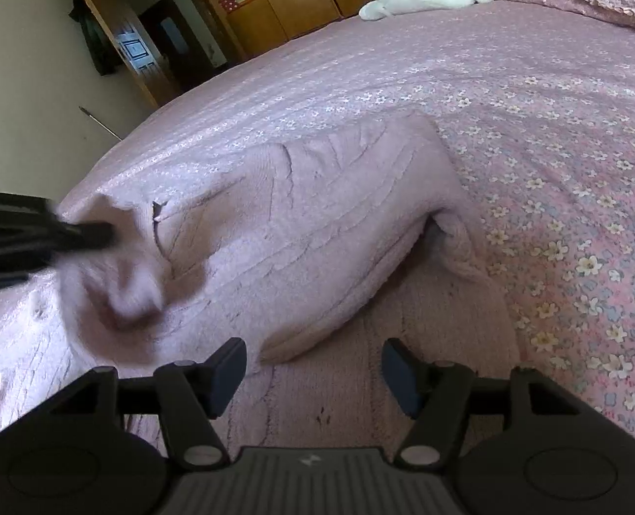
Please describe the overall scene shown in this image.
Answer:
A soft pink cloth lies partly folded on a bed covered with a floral-patterned bedspread. Black gripper jaws extend into view from the bottom of the image, and another dark device is visible at the left edge. A plain wall, an open wooden door and wooden furniture can be seen in the background.
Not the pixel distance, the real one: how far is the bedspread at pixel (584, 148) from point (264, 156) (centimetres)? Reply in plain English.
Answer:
The distance separating the bedspread at pixel (584, 148) and point (264, 156) is roughly 30.6 cm.
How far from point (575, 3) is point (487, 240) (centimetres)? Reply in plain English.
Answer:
distance from point (487, 240) to point (575, 3) is roughly 59.6 cm
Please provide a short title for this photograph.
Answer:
Gripper Above a Rumpled Pink Cloth
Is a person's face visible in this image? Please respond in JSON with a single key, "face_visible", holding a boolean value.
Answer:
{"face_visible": false}
